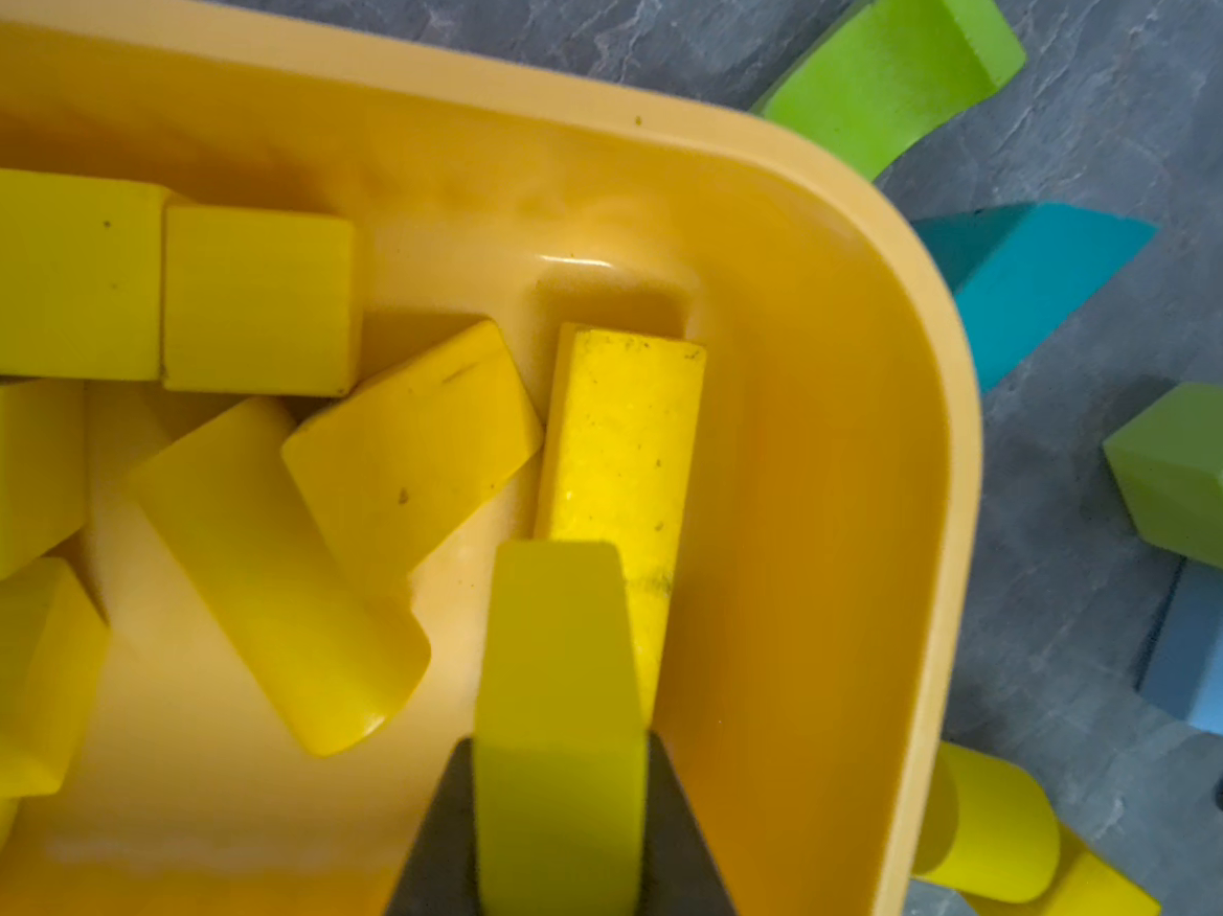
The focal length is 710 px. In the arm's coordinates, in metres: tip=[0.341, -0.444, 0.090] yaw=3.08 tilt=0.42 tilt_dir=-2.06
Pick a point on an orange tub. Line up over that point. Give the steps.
Orange tub: pixel (928, 412)
Going straight down, the gripper lands at: (540, 776)
Error right in the image ≈ 0.058 m
Error up in the image ≈ 0.045 m
Image right, in the arm's axes = (cos(yaw), sin(yaw)) = (cos(3.08), sin(3.08)) = (-0.998, 0.062)
Image up, in the arm's axes = (-sin(yaw), cos(yaw)) = (-0.062, -0.998)
Move = error right × image right + error up × image up = 0.058 × (-0.998, 0.062) + 0.045 × (-0.062, -0.998) = (-0.061, -0.041) m
New position = tip + move = (0.341, -0.444) + (-0.061, -0.041) = (0.280, -0.485) m
Distance to move = √((-0.061)² + (-0.041)²) = 0.073 m
Lined up before moving (within 0.02 m)? 0.073 ≥ 0.02, so no
